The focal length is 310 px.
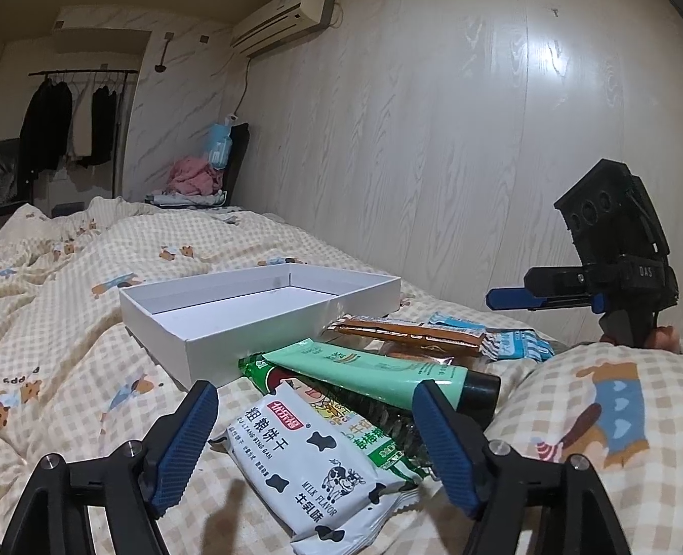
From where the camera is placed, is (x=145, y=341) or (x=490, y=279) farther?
(x=490, y=279)

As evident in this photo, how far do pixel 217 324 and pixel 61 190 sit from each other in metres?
2.58

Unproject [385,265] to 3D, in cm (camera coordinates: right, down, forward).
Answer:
(14.8, -4.2, 104.2)

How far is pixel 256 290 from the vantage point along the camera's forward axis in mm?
426

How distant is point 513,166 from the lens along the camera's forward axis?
708 millimetres

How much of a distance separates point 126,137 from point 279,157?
117.2 cm

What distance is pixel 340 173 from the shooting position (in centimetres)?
116.4

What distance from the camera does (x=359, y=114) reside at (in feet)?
3.50

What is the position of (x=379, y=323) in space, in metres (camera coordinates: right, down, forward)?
(0.030, 0.036, 0.242)

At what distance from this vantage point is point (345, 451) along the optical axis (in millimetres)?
122

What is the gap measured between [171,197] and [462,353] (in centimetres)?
162.1

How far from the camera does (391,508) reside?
0.11 metres

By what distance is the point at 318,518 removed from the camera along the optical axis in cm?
9.7

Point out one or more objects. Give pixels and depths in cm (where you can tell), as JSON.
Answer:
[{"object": "white open box", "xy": [242, 307], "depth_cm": 35.7}, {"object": "green tube", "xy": [372, 371], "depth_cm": 16.9}, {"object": "clothes rack", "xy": [69, 125]}, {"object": "wall", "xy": [475, 161], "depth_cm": 78.5}, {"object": "white cow-print biscuit packet", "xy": [313, 469], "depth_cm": 11.6}]

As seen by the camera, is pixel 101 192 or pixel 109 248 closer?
pixel 109 248

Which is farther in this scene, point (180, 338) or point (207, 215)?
point (207, 215)

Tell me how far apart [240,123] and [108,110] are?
3.335 feet

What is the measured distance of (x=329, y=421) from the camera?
0.494 feet
